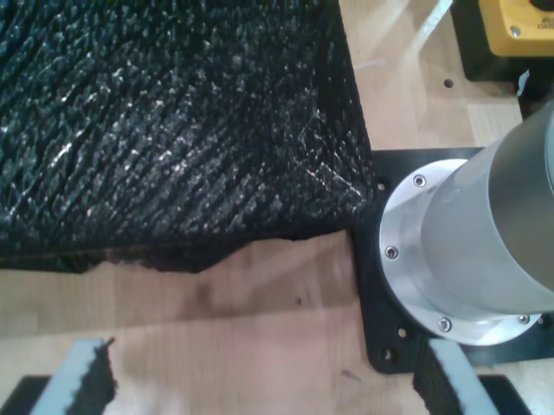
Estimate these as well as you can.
Input: Of the spot at (441, 246) and the spot at (395, 224), is the latter farther from the camera?
Output: yep
Input: Tell me how far into the scene the spot at (215, 313) sits, measured from the camera. In centimetres, please. Tell me briefly.
Output: 32.5 cm, roughly.
Input: From the camera's point of view, is the spot at (195, 129) or the spot at (305, 364) farther away? Answer in a sentence.
Output: I'd go with the spot at (305, 364).
Input: Work out how far the spot at (67, 368) is from the camera's viewpoint. In centimetres, please. Tell me briefly.
Output: Looks like 11.2 cm.
Input: How far does the camera sit from the spot at (57, 22) (centimetres)? Tell me briefly.
Output: About 25.7 cm.
Input: What's the straight distance from the spot at (57, 22) over to the spot at (395, 224) (centimetres)? Tell me briefly.
Output: About 22.6 cm, straight-line.
Input: How far from the spot at (305, 364) is the spot at (67, 368) (centimetres)? Answer in a sentence.
Output: The distance is about 23.2 cm.
